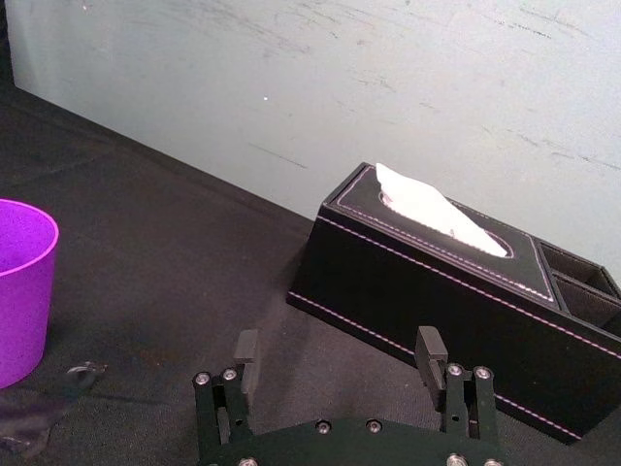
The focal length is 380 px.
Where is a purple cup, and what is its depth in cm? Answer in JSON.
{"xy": [19, 292], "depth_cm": 16.4}
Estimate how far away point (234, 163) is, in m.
0.750
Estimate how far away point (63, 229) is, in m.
0.306
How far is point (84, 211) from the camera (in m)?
0.333
